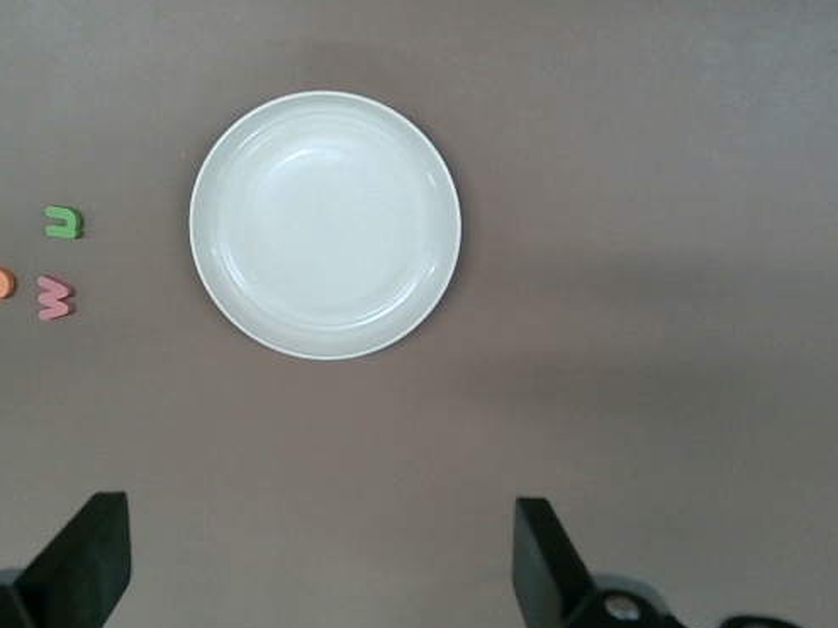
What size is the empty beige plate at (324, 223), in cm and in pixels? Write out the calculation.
Physical span ≈ 20.0 cm
Edges: (189, 226), (462, 226)
Span in the image = 462 - 189 = 273 px
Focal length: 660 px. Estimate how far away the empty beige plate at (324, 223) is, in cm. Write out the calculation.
Distance = focal length · physical span / span in the image = 660 · 20.0 / 273 = 48.4 cm
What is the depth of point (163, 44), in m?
0.477
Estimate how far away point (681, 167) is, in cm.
48.7
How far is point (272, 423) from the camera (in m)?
0.543
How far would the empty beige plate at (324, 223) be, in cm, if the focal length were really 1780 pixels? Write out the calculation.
Distance = focal length · physical span / span in the image = 1780 · 20.0 / 273 = 130.4 cm
